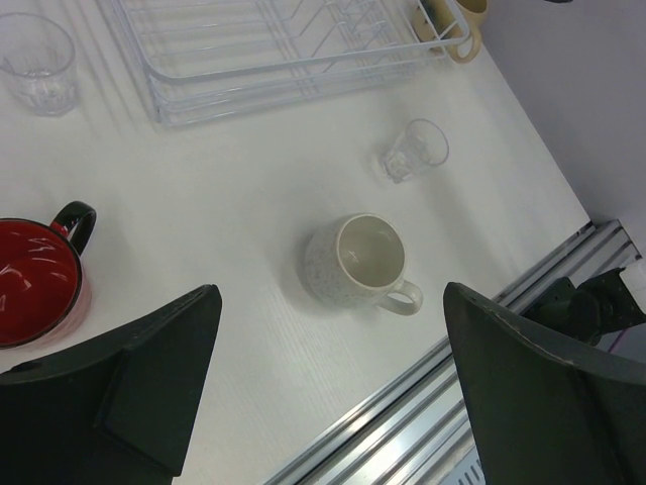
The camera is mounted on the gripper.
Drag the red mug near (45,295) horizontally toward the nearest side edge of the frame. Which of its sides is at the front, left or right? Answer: left
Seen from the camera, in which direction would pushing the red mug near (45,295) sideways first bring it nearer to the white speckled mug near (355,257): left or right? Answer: right
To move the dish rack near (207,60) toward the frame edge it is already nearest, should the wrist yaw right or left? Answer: right
